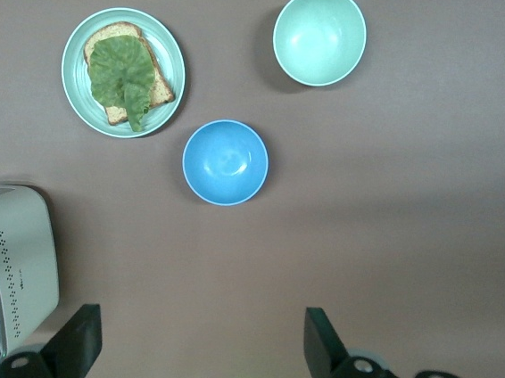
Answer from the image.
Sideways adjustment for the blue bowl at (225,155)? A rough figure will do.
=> right 0.01 metres
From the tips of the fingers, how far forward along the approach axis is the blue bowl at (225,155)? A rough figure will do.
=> 0.43 metres
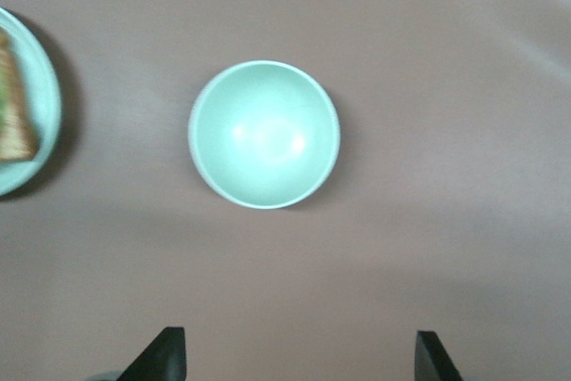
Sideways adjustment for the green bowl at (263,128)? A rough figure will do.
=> left 0.05 metres
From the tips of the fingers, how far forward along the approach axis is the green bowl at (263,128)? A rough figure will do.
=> 0.25 metres
